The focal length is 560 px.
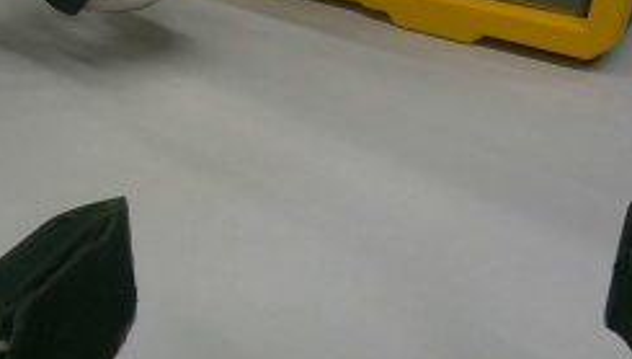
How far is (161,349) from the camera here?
0.18m

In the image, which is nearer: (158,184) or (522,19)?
(158,184)

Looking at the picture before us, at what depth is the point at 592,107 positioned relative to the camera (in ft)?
0.93

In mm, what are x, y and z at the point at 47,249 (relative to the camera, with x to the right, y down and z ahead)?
(-36, 9, 74)

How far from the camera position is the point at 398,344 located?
18.0 centimetres

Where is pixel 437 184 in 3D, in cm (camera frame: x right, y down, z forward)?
(5.2, 0.2, 24.0)

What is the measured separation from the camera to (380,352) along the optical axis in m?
0.18

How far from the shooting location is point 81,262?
0.246 feet

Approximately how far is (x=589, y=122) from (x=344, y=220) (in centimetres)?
13.6

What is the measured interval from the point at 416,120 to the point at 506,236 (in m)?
0.09

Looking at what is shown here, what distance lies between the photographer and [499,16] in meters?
0.32

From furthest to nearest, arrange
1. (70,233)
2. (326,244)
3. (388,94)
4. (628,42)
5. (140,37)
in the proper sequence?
(140,37), (628,42), (388,94), (326,244), (70,233)

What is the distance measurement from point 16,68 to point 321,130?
20.0 cm

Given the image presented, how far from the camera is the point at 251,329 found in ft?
0.61

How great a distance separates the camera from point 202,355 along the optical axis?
180 millimetres

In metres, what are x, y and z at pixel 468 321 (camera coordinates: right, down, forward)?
(0.051, 0.048, 0.186)

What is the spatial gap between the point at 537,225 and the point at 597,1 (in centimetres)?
13.9

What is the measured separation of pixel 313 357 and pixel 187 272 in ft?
0.20

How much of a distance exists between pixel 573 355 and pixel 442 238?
0.203 ft

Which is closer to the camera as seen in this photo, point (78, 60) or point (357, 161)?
point (357, 161)

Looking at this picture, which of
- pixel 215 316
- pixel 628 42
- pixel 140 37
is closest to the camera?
pixel 215 316

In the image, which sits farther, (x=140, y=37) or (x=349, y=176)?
(x=140, y=37)

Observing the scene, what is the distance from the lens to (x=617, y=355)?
0.569 ft
